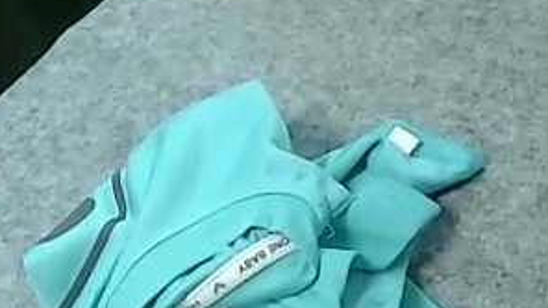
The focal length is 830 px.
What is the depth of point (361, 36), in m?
0.46
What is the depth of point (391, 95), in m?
0.43
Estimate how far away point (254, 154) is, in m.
0.35
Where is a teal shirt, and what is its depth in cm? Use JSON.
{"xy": [223, 247], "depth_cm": 33.5}
